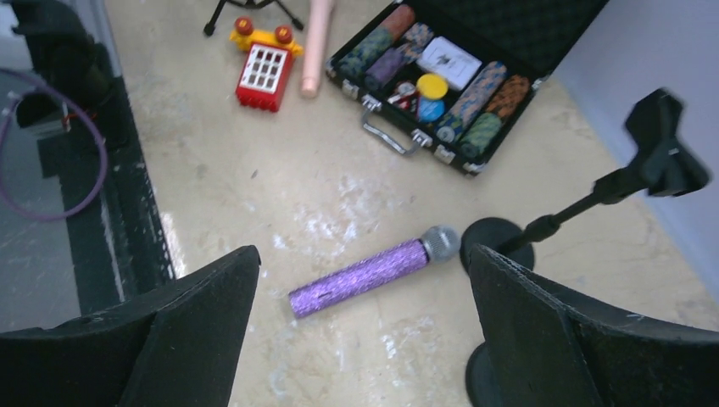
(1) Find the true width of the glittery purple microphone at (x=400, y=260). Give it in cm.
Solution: About 3.8 centimeters.
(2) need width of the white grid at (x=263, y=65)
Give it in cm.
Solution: About 5.6 centimeters.
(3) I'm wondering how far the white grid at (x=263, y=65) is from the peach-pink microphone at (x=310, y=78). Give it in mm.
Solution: About 74 millimeters.
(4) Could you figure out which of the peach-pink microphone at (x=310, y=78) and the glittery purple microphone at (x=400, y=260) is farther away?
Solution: The peach-pink microphone.
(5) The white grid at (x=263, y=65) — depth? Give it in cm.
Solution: About 56.7 centimeters.
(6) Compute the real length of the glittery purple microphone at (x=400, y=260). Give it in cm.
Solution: About 23.5 centimeters.
